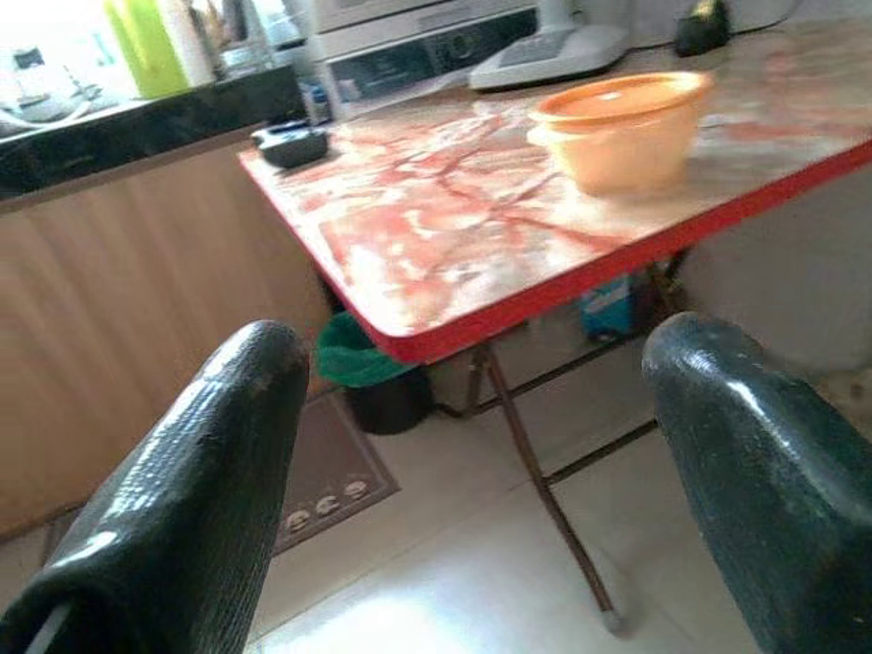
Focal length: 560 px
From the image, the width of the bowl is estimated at 111 mm.
